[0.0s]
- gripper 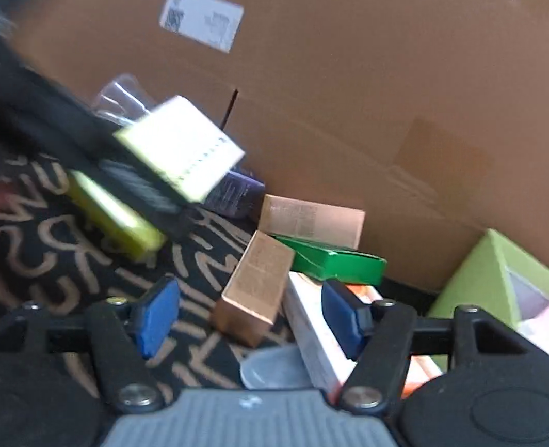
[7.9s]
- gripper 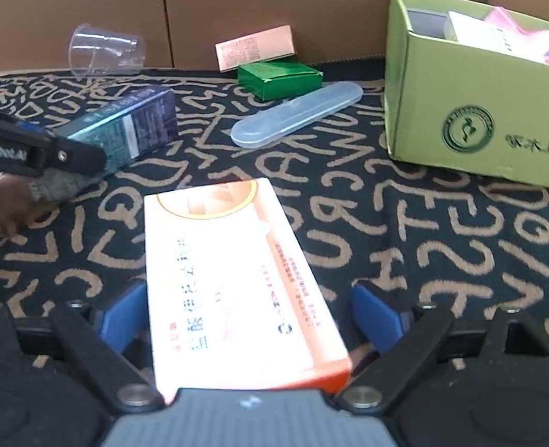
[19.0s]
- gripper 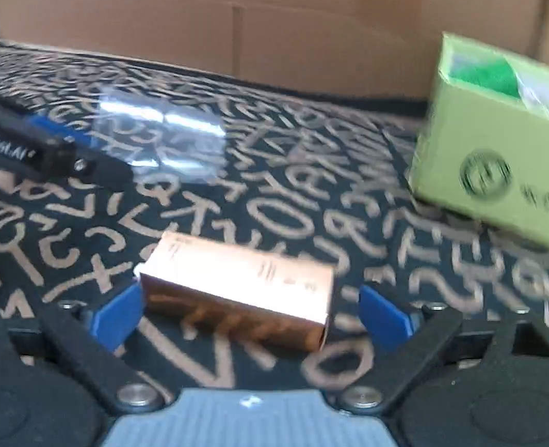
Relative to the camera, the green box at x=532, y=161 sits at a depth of 20.3 cm.
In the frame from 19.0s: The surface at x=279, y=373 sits 15.3 cm from the camera.
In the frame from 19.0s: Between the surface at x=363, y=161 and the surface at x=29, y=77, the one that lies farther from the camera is the surface at x=29, y=77.
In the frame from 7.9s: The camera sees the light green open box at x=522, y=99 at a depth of 17.0 cm.
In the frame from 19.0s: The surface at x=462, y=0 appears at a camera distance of 26.6 cm.
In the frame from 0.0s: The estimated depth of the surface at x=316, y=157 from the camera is 28.4 cm.
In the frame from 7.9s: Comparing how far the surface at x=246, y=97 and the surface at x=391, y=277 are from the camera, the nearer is the surface at x=391, y=277.
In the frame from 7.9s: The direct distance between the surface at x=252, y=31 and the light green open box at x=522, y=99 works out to 22.8 cm.
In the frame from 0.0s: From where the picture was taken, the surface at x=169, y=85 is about 30.4 cm away.
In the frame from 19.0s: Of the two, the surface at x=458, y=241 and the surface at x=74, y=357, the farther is the surface at x=458, y=241.
